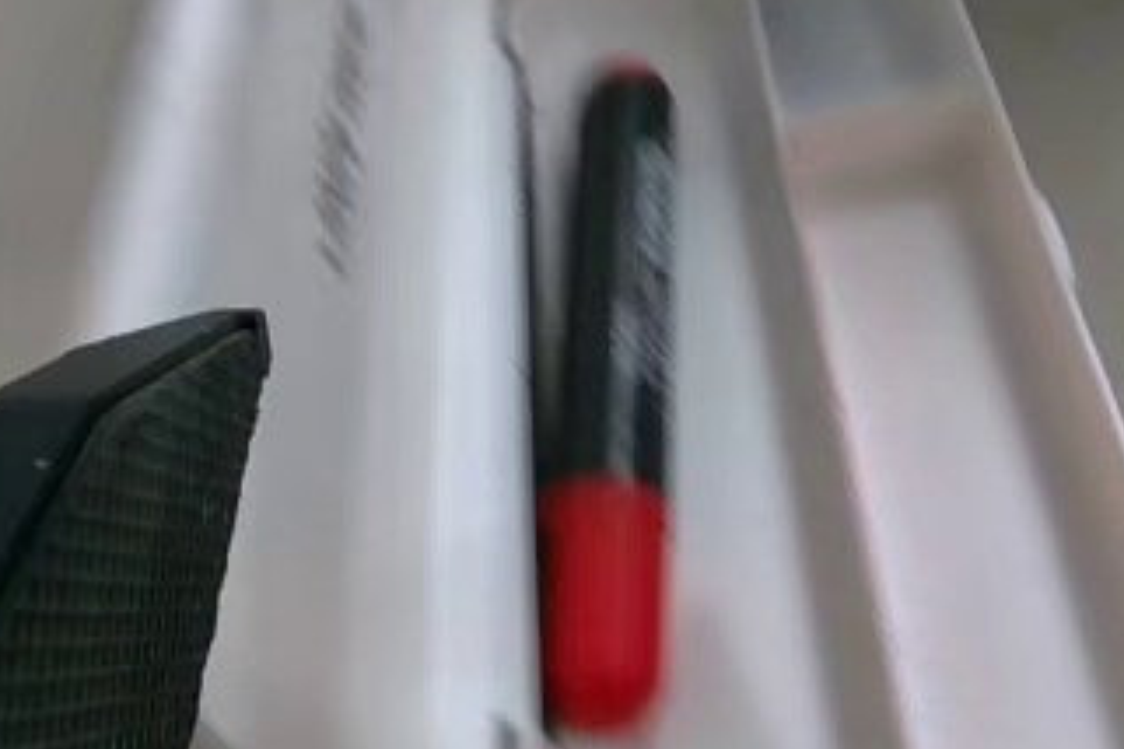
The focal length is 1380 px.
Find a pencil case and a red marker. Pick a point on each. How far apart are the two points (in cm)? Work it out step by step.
Pencil case: at (1003, 593), depth ≈ 16.2 cm
Red marker: at (618, 435), depth ≈ 17.3 cm
Offset across the image ≈ 4.9 cm
Depth offset = 17.3 - 16.2 = 1.1 cm
Straight-line distance = √(offset across the image² + depth offset²) = √(4.9² + 1.1²) = 5.0 cm
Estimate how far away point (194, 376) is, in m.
0.089
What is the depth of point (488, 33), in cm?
22.8
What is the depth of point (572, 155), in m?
0.218
